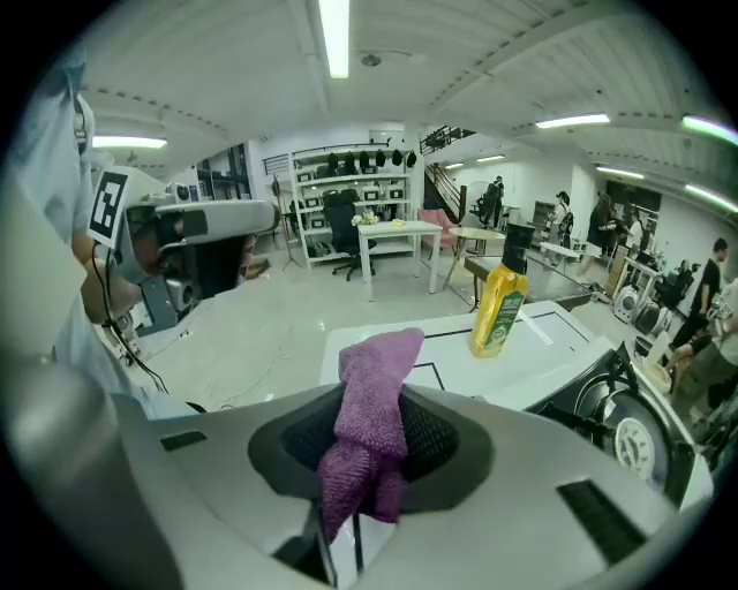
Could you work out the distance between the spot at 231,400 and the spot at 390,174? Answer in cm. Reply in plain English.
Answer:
Straight-line distance, the spot at 231,400 to the spot at 390,174: 343.8 cm.
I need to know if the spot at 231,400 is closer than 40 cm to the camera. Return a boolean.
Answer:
False
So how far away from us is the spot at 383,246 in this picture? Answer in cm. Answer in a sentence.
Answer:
The camera sees the spot at 383,246 at a depth of 337.5 cm.
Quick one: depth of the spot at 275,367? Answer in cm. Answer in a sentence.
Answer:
In camera coordinates, the spot at 275,367 has a depth of 125.0 cm.
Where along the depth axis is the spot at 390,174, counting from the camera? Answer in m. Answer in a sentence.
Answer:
Along the camera's viewing axis, the spot at 390,174 is 2.509 m out.
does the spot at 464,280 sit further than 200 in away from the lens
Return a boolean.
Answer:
False
